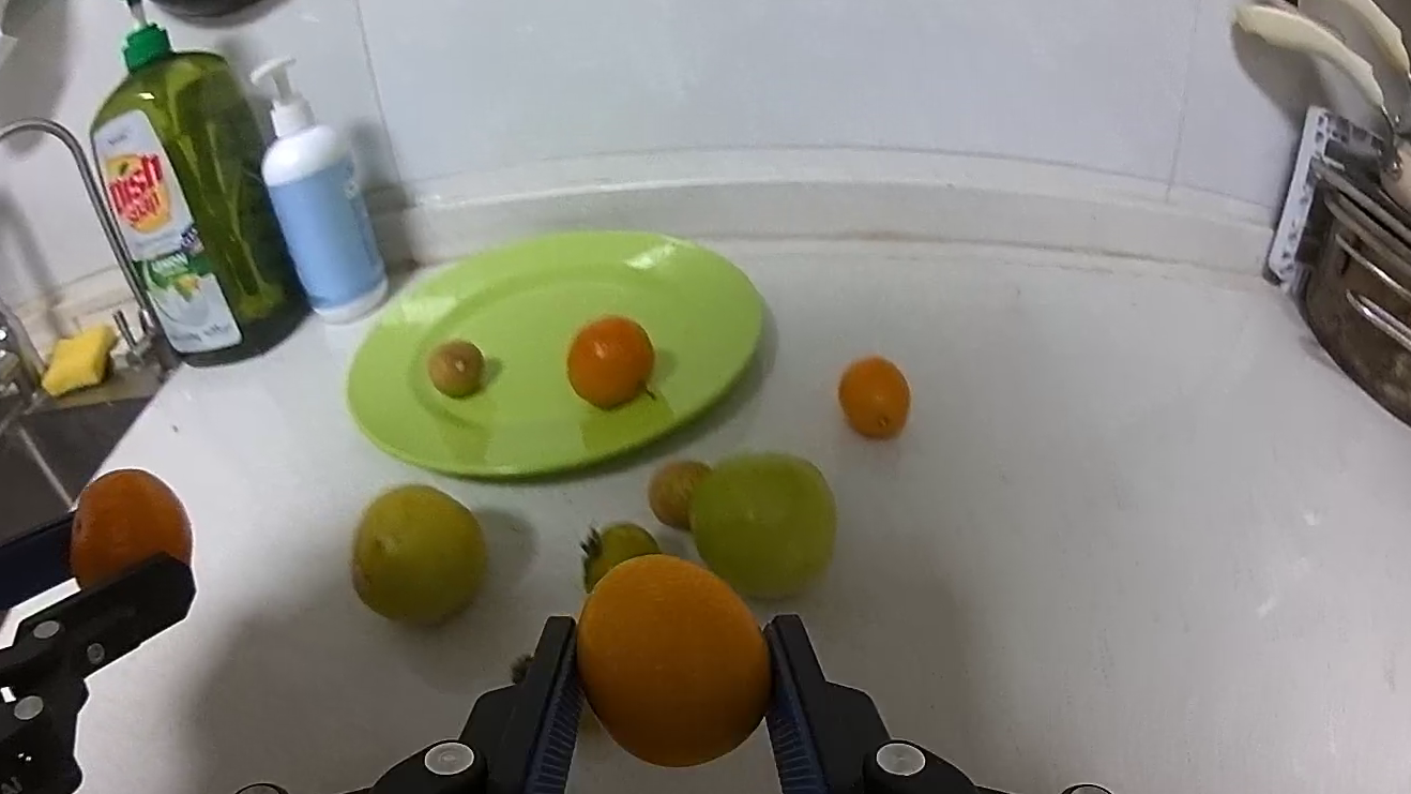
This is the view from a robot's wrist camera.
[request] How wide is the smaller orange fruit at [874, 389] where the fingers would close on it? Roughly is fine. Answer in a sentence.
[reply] The width of the smaller orange fruit at [874, 389] is 30 millimeters.
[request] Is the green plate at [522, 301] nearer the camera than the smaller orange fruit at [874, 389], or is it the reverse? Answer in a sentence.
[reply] Of the green plate at [522, 301] and the smaller orange fruit at [874, 389], the lower depth value goes to the smaller orange fruit.
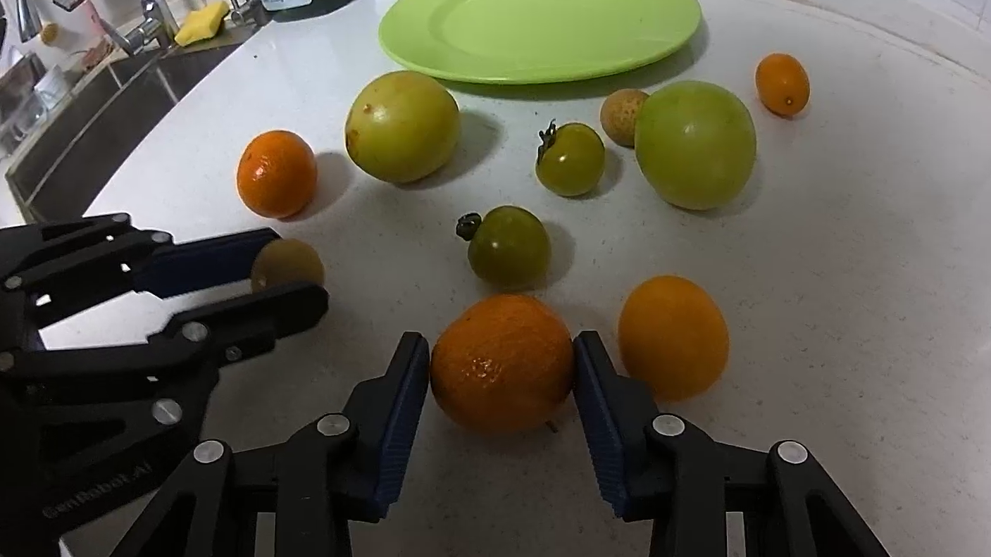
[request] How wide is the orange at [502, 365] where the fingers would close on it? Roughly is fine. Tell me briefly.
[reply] The width of the orange at [502, 365] is 37 millimeters.
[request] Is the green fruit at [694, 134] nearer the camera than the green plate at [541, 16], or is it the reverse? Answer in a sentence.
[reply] Of the green fruit at [694, 134] and the green plate at [541, 16], the lower depth value goes to the green fruit.
